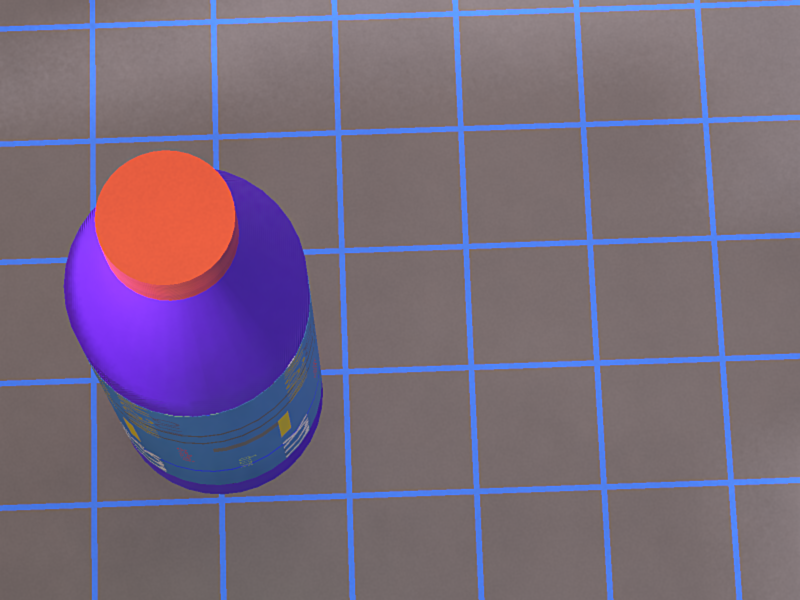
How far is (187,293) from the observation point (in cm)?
53.1

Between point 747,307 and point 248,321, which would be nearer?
point 248,321

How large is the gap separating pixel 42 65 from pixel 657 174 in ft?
0.595

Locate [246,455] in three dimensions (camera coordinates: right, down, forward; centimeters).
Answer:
(-4.0, 4.0, 64.1)

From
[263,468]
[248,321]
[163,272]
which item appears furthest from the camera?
[263,468]

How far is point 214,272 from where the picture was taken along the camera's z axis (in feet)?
1.732

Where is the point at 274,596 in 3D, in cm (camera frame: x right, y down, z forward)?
(-3.5, 8.2, 67.9)

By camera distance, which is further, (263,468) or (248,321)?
(263,468)

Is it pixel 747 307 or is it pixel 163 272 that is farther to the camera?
pixel 747 307

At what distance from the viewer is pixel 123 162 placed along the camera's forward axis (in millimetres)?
711

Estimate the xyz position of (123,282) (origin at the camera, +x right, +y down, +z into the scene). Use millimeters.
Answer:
(-60, -4, 534)

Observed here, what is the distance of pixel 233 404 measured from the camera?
583mm

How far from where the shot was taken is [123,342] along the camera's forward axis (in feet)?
1.831

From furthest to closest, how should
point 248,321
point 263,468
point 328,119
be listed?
point 328,119 > point 263,468 > point 248,321

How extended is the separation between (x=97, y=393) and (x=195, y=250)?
0.585 ft

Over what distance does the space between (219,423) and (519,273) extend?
0.136 meters

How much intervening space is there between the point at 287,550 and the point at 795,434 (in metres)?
0.146

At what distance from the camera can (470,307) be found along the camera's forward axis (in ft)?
2.296

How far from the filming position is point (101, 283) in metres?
0.552

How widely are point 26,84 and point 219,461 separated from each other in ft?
0.470

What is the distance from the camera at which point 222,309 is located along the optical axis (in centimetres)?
54.9

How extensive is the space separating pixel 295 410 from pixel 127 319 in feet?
0.308

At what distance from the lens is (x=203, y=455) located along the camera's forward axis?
24.87 inches
